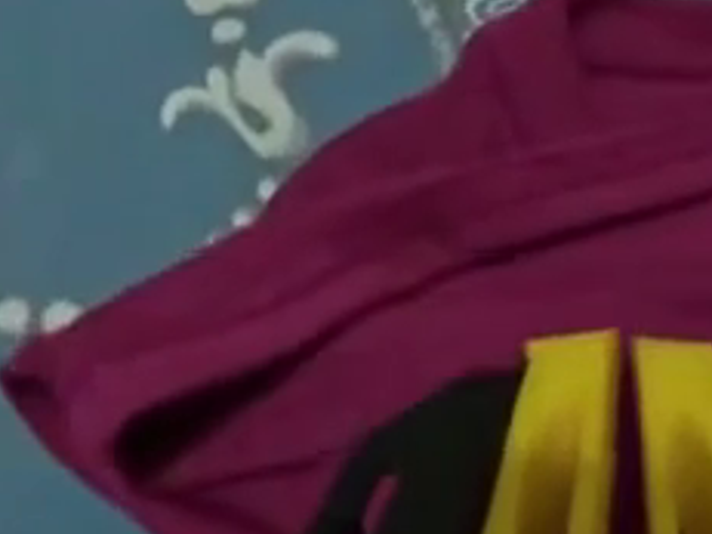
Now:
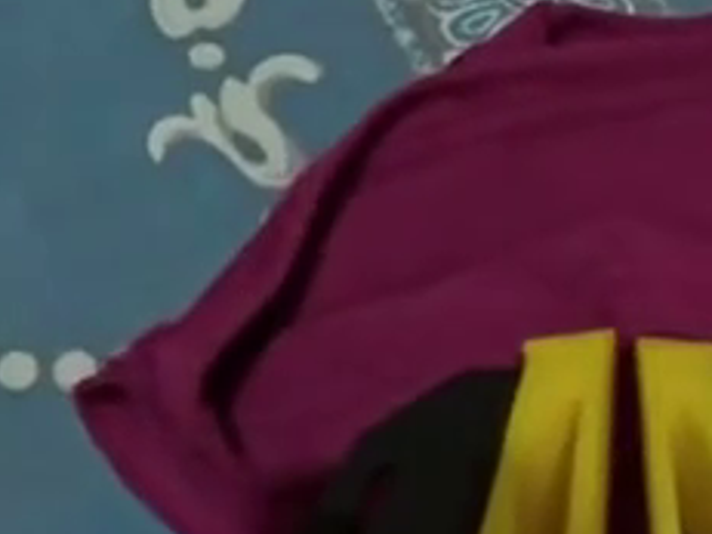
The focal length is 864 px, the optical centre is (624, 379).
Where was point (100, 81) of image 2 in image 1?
[132, 55]
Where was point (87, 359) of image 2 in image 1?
[70, 309]
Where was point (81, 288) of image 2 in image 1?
[84, 239]
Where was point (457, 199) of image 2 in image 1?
[447, 171]
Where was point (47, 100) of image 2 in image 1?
[76, 69]
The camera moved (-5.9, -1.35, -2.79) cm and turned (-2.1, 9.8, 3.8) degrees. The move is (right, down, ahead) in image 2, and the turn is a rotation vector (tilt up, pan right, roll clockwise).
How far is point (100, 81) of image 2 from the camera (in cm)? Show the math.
Same point in image 1: (132, 55)
Lens distortion: too large to triangulate
Depth ≈ 29.5 cm
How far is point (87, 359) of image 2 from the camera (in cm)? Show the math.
Same point in image 1: (70, 309)
Lens distortion: too large to triangulate
Depth ≈ 26.7 cm
